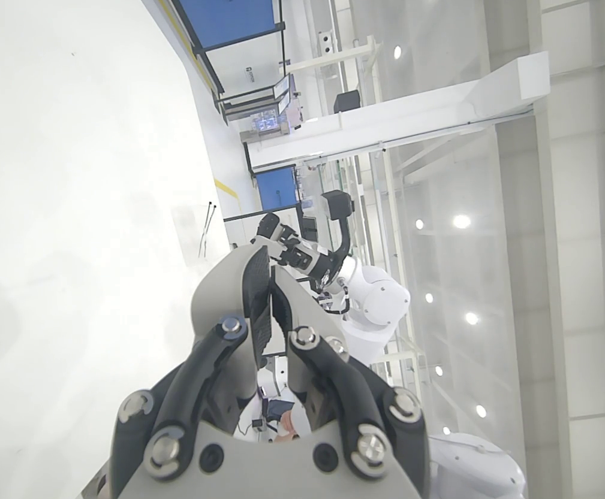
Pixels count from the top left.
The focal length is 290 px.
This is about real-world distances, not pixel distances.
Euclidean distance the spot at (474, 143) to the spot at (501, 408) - 328.4 centimetres
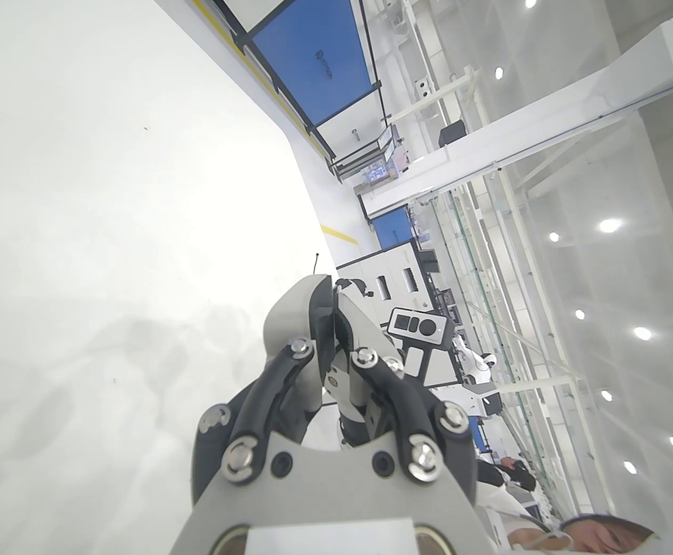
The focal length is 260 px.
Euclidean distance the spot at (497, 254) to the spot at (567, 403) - 265.5 centimetres
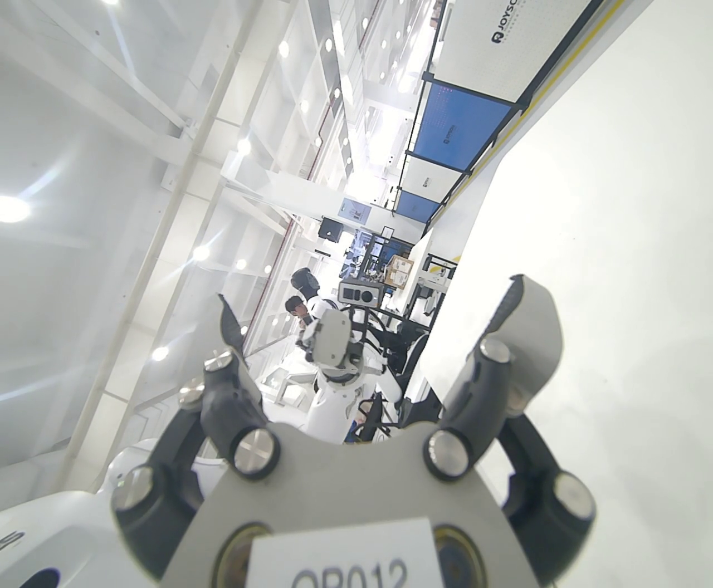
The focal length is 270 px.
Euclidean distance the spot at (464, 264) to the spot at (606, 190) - 36.2 centimetres
